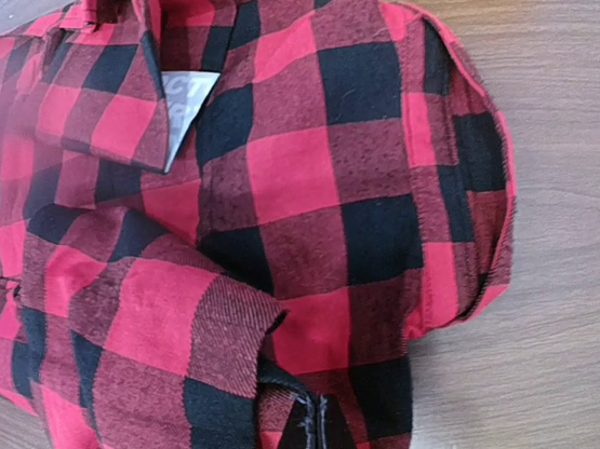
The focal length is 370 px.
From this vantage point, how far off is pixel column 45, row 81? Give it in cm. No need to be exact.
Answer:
22
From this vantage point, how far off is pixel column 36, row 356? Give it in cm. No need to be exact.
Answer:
15
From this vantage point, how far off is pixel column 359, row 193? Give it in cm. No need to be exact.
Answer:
17
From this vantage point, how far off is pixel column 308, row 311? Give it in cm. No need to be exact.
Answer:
17
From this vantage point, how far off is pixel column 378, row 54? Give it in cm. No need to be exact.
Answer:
16
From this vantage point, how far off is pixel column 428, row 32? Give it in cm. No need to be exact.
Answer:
16
